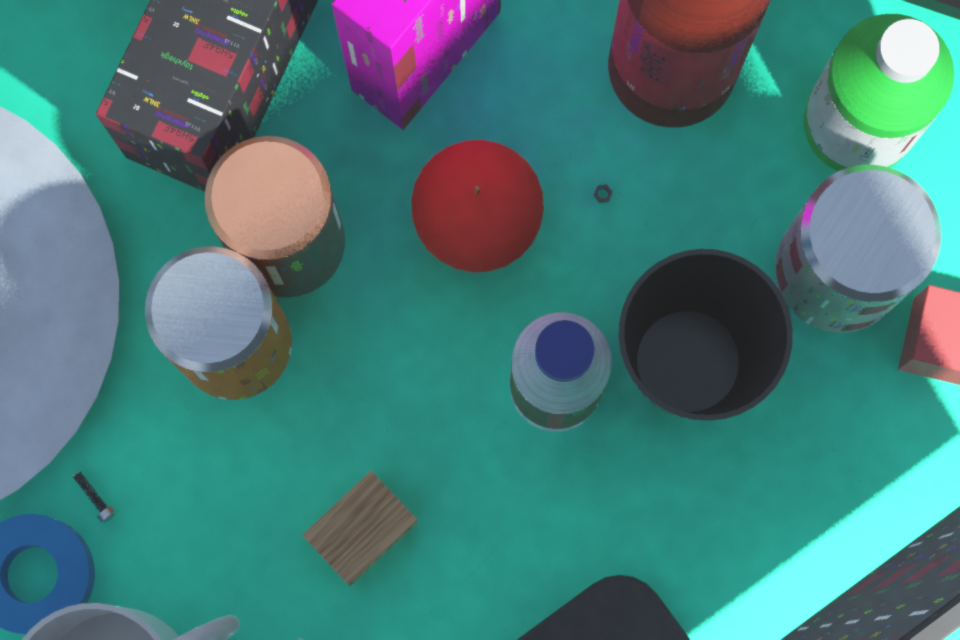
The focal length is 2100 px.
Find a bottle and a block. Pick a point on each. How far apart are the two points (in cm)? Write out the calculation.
Bottle: at (559, 371), depth ≈ 106.4 cm
Block: at (360, 528), depth ≈ 116.8 cm
Difference across the image ≈ 13.9 cm
Depth difference = 116.8 - 106.4 = 10.4 cm
Straight-line distance = sqrt(difference across the image^2 + depth difference^2) = sqrt(13.9^2 + 10.4^2) = 17.4 cm
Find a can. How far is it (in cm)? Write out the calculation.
Position in the image: (857, 248)
Edge pixels: (808, 200), (904, 297)
Size in pixels = sqrt((904 - 808)^2 + (297 - 200)^2) = 136 px
Physical size ≈ 7.1 cm
Depth = focal length * physical size / size in pixels = 2100 * 7.1 / 136 = 109.6 cm
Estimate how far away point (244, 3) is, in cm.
113.7
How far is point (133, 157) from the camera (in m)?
1.21
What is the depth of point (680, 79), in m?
1.13
